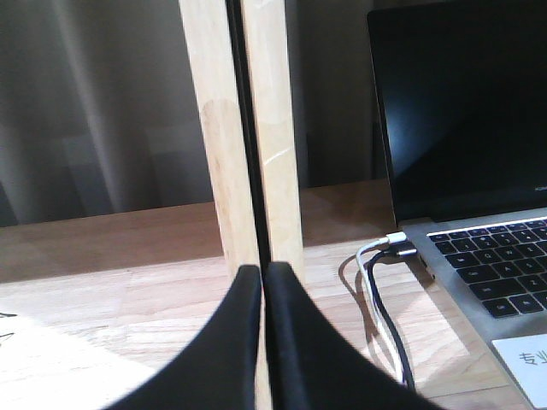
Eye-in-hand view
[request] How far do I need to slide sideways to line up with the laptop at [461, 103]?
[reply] Probably 20.2 cm right.
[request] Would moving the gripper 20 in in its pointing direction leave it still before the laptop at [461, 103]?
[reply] no
